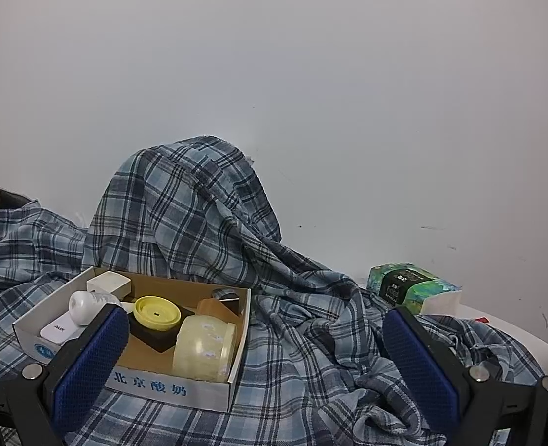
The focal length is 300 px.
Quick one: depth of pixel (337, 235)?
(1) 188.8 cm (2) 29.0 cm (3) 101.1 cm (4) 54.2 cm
4
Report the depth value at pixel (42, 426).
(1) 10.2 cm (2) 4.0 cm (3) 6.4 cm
2
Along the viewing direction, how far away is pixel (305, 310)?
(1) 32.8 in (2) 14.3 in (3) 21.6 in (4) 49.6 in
2
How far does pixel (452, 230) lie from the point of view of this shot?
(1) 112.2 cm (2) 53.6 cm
2
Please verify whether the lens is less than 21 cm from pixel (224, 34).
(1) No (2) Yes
1
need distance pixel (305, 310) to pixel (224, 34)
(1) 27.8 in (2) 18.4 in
2
